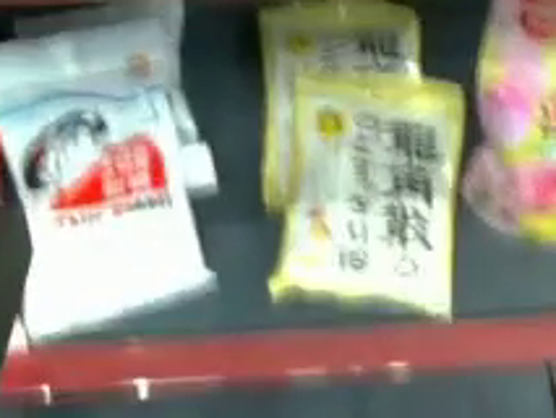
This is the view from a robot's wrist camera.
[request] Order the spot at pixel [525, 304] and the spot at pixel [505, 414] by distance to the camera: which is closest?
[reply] spot at pixel [525, 304]
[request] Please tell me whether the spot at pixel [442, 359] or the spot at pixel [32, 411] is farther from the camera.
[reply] spot at pixel [32, 411]
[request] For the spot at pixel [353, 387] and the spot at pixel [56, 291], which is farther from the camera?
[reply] spot at pixel [353, 387]
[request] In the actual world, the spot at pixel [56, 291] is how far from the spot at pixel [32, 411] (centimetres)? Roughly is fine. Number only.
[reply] 44
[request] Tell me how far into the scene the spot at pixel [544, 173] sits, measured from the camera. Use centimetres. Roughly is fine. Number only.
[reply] 60
